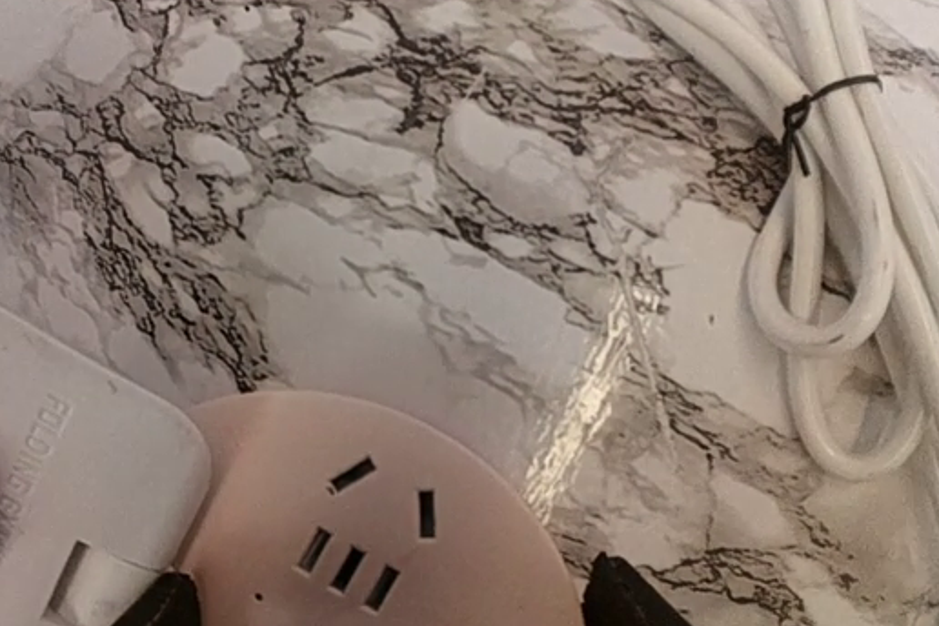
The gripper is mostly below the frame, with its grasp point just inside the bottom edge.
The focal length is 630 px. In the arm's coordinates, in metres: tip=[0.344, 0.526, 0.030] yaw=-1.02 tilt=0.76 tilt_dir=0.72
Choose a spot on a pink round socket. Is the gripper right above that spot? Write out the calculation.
Pink round socket: at (393, 583)
Going straight down, the gripper lands at: (385, 605)
Gap right in the image ≈ 0.003 m
Gap up in the image ≈ 0.004 m
Image right, in the arm's axes = (cos(yaw), sin(yaw)) = (cos(-1.02), sin(-1.02)) = (0.523, -0.852)
Image up, in the arm's axes = (-sin(yaw), cos(yaw)) = (0.852, 0.523)
Move = gap right × image right + gap up × image up = 0.003 × (0.523, -0.852) + 0.004 × (0.852, 0.523) = (0.005, 0.000) m
Goal = tip + move = (0.344, 0.526) + (0.005, 0.000) = (0.349, 0.526) m
Distance to move = √(0.005² + 0.000²) = 0.005 m
Lined up (within 0.02 m)? 0.005 < 0.02, so yes
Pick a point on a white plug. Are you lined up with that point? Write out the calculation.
White plug: at (10, 439)
Going straight down, the gripper lands at: (385, 605)
Gap right in the image ≈ -0.046 m
Gap up in the image ≈ 0.025 m
Image right, in the arm's axes = (cos(yaw), sin(yaw)) = (cos(-1.02), sin(-1.02)) = (0.523, -0.852)
Image up, in the arm's axes = (-sin(yaw), cos(yaw)) = (0.852, 0.523)
Move = gap right × image right + gap up × image up = -0.046 × (0.523, -0.852) + 0.025 × (0.852, 0.523) = (-0.003, 0.052) m
Goal = tip + move = (0.344, 0.526) + (-0.003, 0.052) = (0.341, 0.578) m
Distance to move = √((-0.003)² + 0.052²) = 0.052 m
Lined up (within 0.02 m)? 0.052 ≥ 0.02, so no
